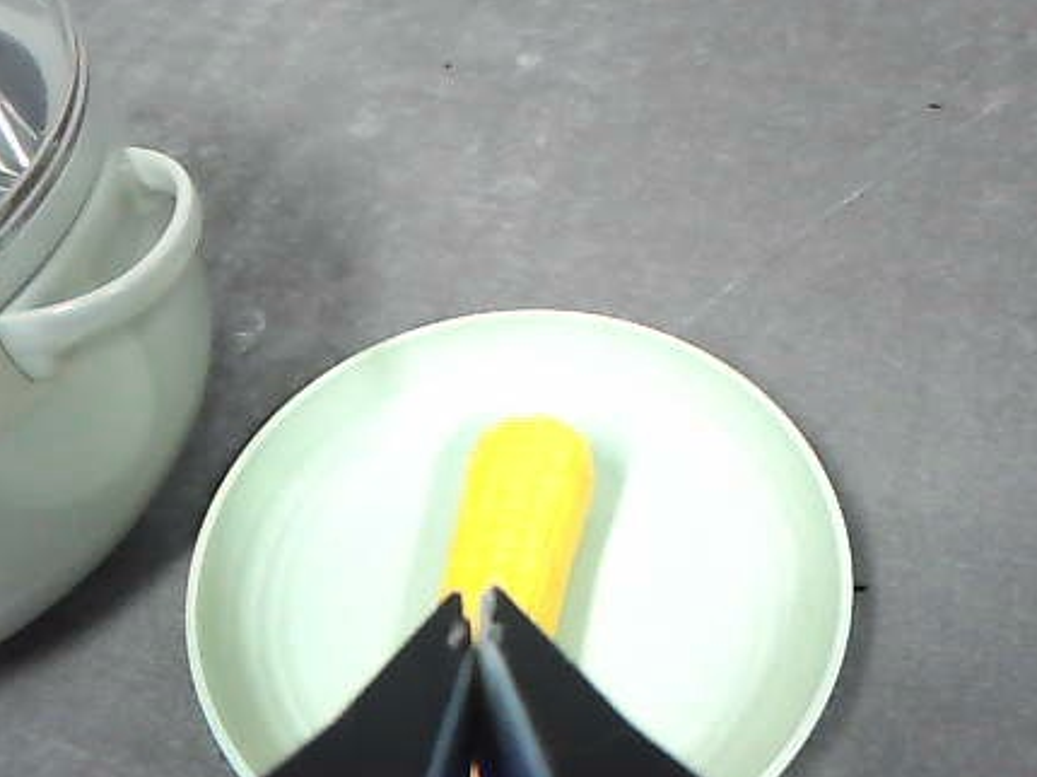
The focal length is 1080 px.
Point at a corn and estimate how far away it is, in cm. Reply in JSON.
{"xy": [524, 507], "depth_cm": 32.4}
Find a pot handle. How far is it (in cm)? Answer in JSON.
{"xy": [42, 334], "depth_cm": 28.5}
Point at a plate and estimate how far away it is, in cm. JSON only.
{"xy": [712, 587], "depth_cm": 34.1}
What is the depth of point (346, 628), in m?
0.348
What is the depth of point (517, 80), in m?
0.525
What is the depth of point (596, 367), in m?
0.389
